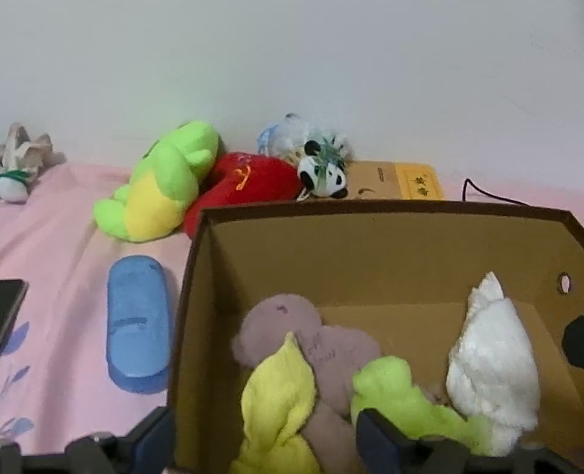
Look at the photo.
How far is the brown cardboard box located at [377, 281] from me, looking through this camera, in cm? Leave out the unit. 38.5
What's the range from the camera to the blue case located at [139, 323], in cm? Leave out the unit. 35.5
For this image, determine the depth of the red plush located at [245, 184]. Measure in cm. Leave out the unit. 48.1
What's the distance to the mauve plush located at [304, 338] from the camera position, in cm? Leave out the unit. 31.2
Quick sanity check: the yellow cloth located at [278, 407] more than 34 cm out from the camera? No
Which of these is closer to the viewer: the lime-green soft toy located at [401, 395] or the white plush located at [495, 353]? lime-green soft toy
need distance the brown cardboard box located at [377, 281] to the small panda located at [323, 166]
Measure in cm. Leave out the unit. 18.2
